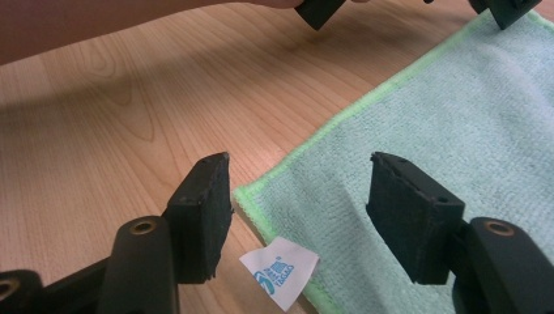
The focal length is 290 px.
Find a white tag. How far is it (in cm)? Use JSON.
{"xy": [281, 264], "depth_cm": 11.0}
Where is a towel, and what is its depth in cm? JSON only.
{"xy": [459, 114], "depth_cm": 15.9}
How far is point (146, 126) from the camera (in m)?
0.167
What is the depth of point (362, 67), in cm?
19.0
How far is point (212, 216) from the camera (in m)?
0.075
